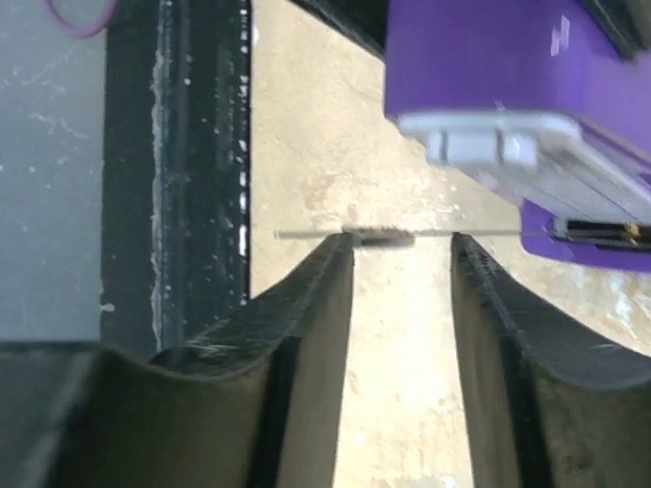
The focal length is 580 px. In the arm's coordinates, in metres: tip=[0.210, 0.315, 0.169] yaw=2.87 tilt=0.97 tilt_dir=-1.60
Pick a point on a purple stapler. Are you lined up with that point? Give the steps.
Purple stapler: at (627, 147)
Spot straight below the gripper: (502, 260)
Offset right in the picture ≈ 0.056 m
Offset up in the picture ≈ 0.027 m
Picture right, in the arm's axes = (cos(yaw), sin(yaw)) = (cos(2.87), sin(2.87)) = (-0.963, 0.268)
Picture up, in the arm's axes = (-sin(yaw), cos(yaw)) = (-0.268, -0.963)
Move = offset right × picture right + offset up × picture up = 0.056 × (-0.963, 0.268) + 0.027 × (-0.268, -0.963) = (-0.061, -0.011) m
Goal = tip + move = (0.210, 0.315) + (-0.061, -0.011) = (0.149, 0.304) m
Length of the move = √((-0.061)² + (-0.011)²) = 0.062 m
Lined up (within 0.02 m)? 0.062 ≥ 0.02, so no
